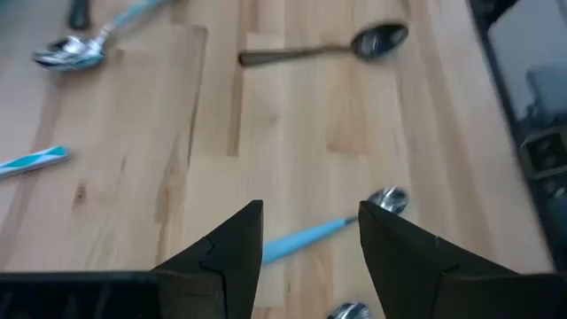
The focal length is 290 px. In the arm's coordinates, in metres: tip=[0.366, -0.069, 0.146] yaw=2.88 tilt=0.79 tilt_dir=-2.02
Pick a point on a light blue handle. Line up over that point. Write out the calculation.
Light blue handle: at (286, 245)
Spot straight below the gripper: (267, 255)
Offset right in the image ≈ 0.015 m
Offset up in the image ≈ 0.008 m
Image right, in the arm's axes = (cos(yaw), sin(yaw)) = (cos(2.88), sin(2.88)) = (-0.966, 0.259)
Image up, in the arm's axes = (-sin(yaw), cos(yaw)) = (-0.259, -0.966)
Move = offset right · image right + offset up · image up = 0.015 · (-0.966, 0.259) + 0.008 · (-0.259, -0.966) = (-0.017, -0.004) m
Goal = tip + move = (0.366, -0.069) + (-0.017, -0.004) = (0.349, -0.073) m
Length of the move = √((-0.017)² + (-0.004)²) = 0.017 m
Lined up already (within 0.02 m)? 0.017 < 0.02, so yes
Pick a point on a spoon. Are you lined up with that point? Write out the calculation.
Spoon: at (378, 39)
Spot straight below the gripper: (267, 255)
Offset right in the image ≈ 0.118 m
Offset up in the image ≈ 0.235 m
Image right, in the arm's axes = (cos(yaw), sin(yaw)) = (cos(2.88), sin(2.88)) = (-0.966, 0.259)
Image up, in the arm's axes = (-sin(yaw), cos(yaw)) = (-0.259, -0.966)
Move = offset right · image right + offset up · image up = 0.118 · (-0.966, 0.259) + 0.235 · (-0.259, -0.966) = (-0.175, -0.196) m
Goal = tip + move = (0.366, -0.069) + (-0.175, -0.196) = (0.191, -0.265) m
Length of the move = √((-0.175)² + (-0.196)²) = 0.263 m
Lined up (within 0.02 m)? 0.263 ≥ 0.02, so no
